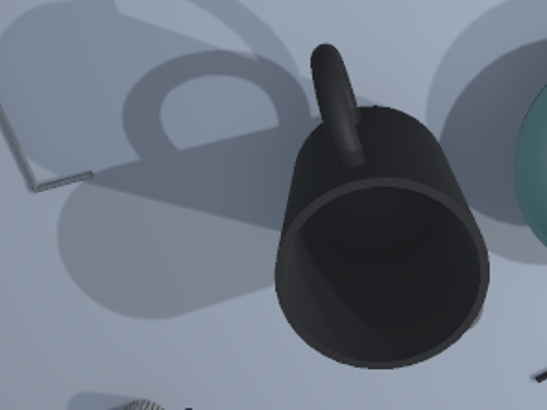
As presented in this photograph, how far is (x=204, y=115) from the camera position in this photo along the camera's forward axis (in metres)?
0.304

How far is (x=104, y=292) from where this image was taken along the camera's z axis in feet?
1.119

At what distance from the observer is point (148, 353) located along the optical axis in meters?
0.352

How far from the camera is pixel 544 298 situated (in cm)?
32.2

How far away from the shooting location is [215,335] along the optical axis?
34.5cm

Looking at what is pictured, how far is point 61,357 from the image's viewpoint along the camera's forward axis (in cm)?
35.7

